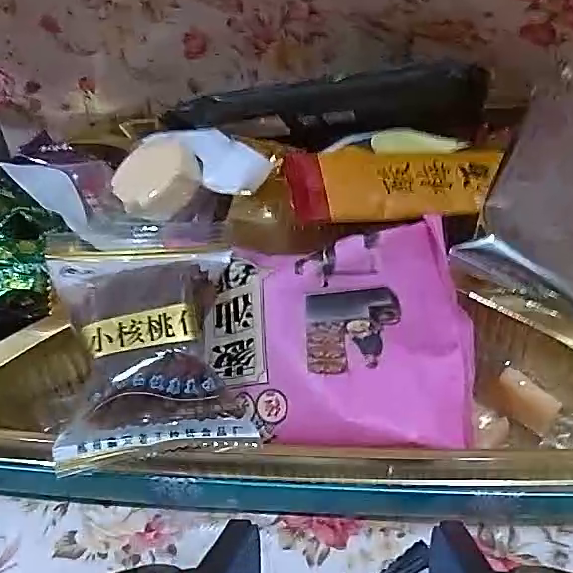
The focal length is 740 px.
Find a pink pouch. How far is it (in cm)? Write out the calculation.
Pixel: (368, 329)
Edge pixels: (359, 446), (363, 235)
Span in pixels = √((363 − 359)² + (446 − 235)²) = 211 px
Real span ≈ 6.7 cm
Distance = focal length × real span ÷ span in pixels = 740 × 6.7 ÷ 211 = 23.5 cm
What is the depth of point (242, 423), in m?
0.226
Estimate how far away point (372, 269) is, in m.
0.235
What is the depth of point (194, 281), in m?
0.231
